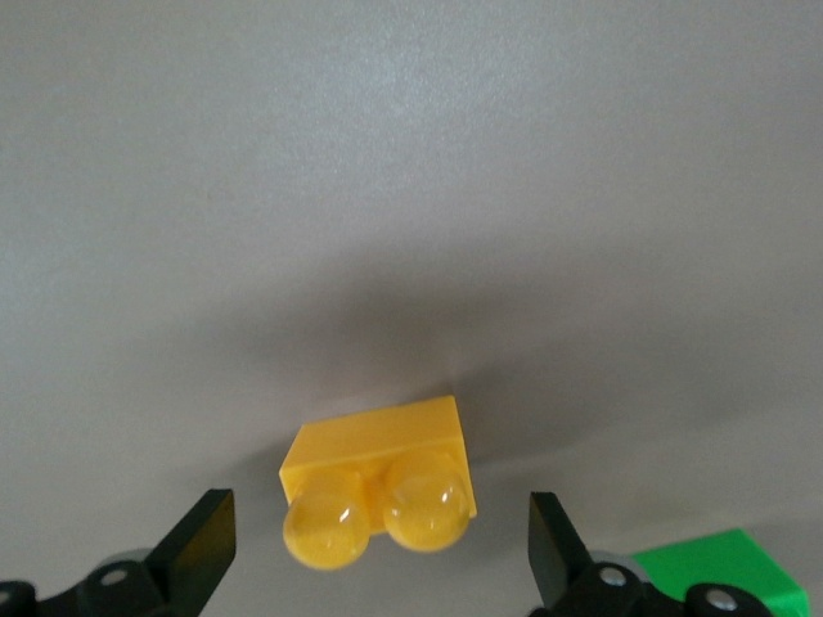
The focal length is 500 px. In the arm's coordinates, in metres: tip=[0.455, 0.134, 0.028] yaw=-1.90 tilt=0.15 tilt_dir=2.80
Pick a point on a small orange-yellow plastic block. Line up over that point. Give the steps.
Small orange-yellow plastic block: pixel (364, 474)
Spot straight below the gripper: (384, 502)
Gap right in the picture ≈ -0.006 m
Gap up in the picture ≈ 0.014 m
Picture right, in the arm's axes = (cos(yaw), sin(yaw)) = (cos(-1.90), sin(-1.90)) = (-0.323, -0.946)
Picture up, in the arm's axes = (-sin(yaw), cos(yaw)) = (0.946, -0.323)
Move = gap right × picture right + gap up × picture up = -0.006 × (-0.323, -0.946) + 0.014 × (0.946, -0.323) = (0.015, 0.001) m
Goal = tip + move = (0.455, 0.134) + (0.015, 0.001) = (0.470, 0.135) m
Length of the move = √(0.015² + 0.001²) = 0.015 m
Lined up before moving (within 0.02 m)? 0.015 < 0.02, so yes
